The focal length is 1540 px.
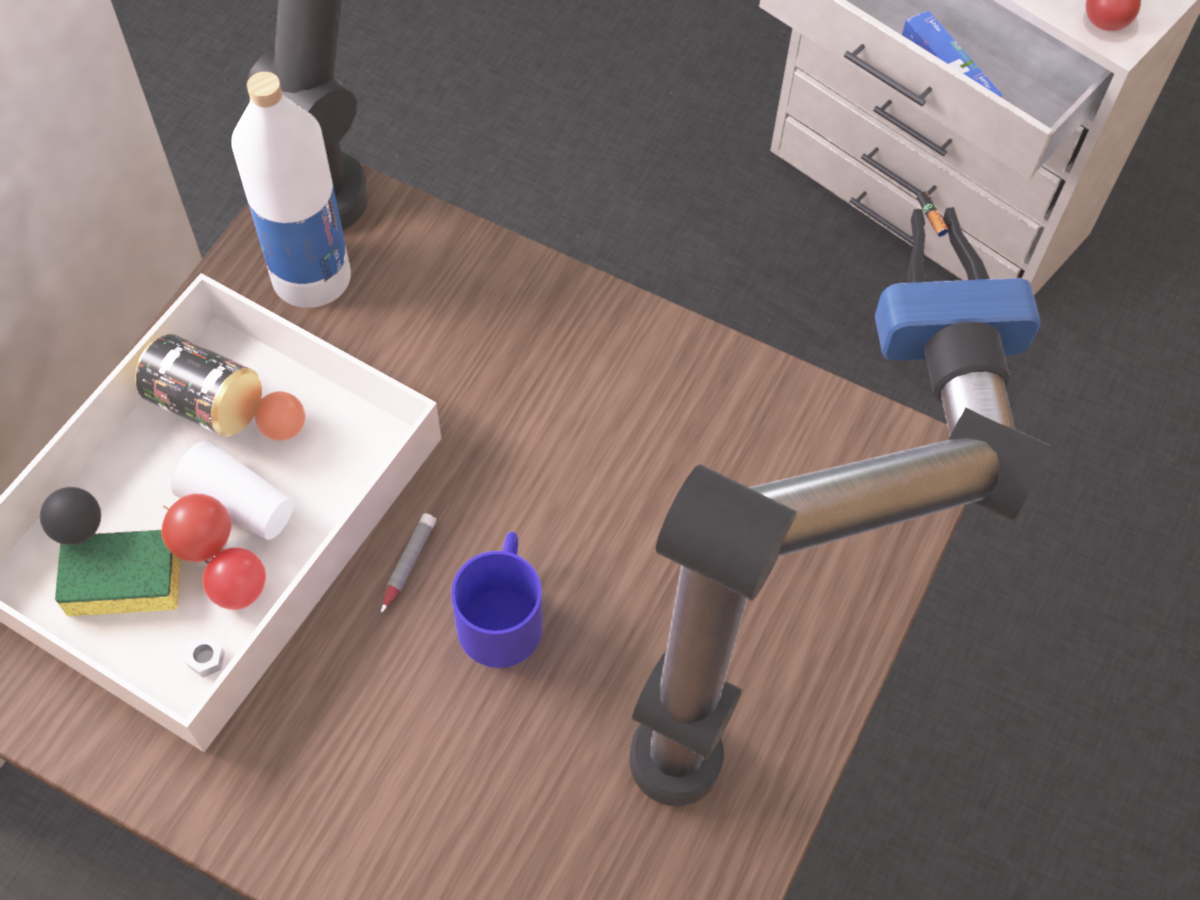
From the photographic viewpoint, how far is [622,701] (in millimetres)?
1487

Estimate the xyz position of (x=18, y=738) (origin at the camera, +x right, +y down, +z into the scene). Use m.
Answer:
(-0.552, 0.274, 1.457)

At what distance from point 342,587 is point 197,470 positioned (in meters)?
0.184

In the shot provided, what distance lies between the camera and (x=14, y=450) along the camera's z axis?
201.6cm

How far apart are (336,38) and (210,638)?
614 millimetres

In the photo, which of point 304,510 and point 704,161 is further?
point 704,161

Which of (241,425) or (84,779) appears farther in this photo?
(241,425)

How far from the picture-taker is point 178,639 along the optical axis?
1.505m

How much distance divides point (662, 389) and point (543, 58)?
159.0 cm

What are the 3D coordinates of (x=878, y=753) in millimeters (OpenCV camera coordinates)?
(434, 473, 2394)

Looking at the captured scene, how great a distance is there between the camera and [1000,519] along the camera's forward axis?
2593 millimetres

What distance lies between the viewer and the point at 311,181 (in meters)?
1.526

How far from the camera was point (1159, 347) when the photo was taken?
9.071 feet

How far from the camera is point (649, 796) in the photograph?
56.51 inches

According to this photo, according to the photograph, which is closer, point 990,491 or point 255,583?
point 990,491

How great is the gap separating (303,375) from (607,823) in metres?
0.582

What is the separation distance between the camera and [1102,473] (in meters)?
2.639
